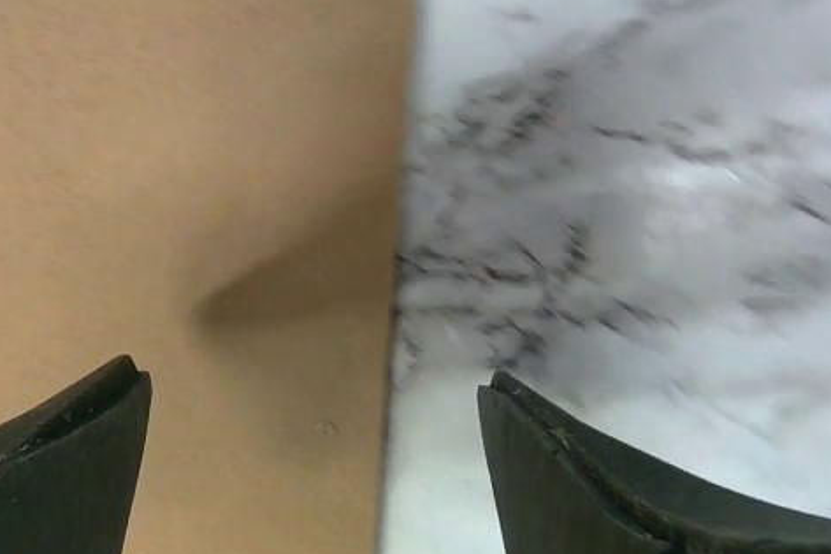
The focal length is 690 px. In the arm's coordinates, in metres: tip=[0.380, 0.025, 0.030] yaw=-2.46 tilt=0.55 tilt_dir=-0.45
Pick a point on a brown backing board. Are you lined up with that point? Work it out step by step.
Brown backing board: pixel (44, 173)
Spot straight below the gripper: (331, 357)
Gap right in the picture ≈ -0.068 m
Gap up in the picture ≈ 0.043 m
Picture right, in the arm's axes = (cos(yaw), sin(yaw)) = (cos(-2.46), sin(-2.46)) = (-0.777, -0.630)
Picture up, in the arm's axes = (-sin(yaw), cos(yaw)) = (0.630, -0.777)
Move = gap right × picture right + gap up × picture up = -0.068 × (-0.777, -0.630) + 0.043 × (0.630, -0.777) = (0.080, 0.009) m
Goal = tip + move = (0.380, 0.025) + (0.080, 0.009) = (0.460, 0.034) m
Length of the move = √(0.080² + 0.009²) = 0.081 m
Lined up (within 0.02 m)? 0.081 ≥ 0.02, so no
